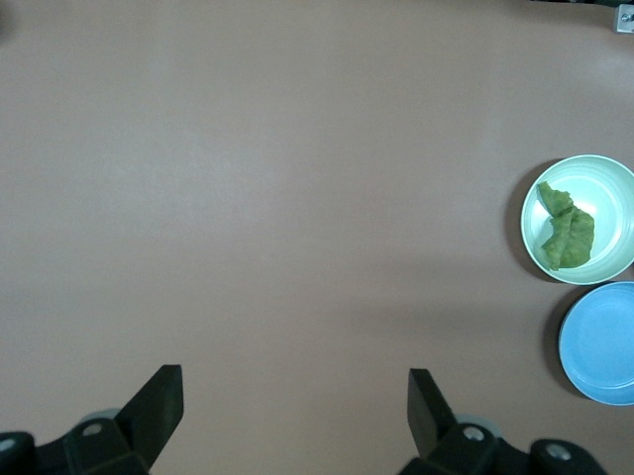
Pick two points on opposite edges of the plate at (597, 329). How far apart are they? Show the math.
True size ≈ 17.5 cm
Opposite edges: (596, 289), (596, 400)
Size in pixels = 400 − 289 = 111 px
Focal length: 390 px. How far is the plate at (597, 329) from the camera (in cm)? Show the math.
Depth = focal length × true size ÷ size in pixels = 390 × 17.5 ÷ 111 = 61.5 cm
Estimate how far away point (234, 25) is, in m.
0.58
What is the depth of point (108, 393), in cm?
61.6
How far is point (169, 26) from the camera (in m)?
0.58
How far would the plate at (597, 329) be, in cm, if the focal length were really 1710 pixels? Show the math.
Depth = focal length × true size ÷ size in pixels = 1710 × 17.5 ÷ 111 = 269.6 cm
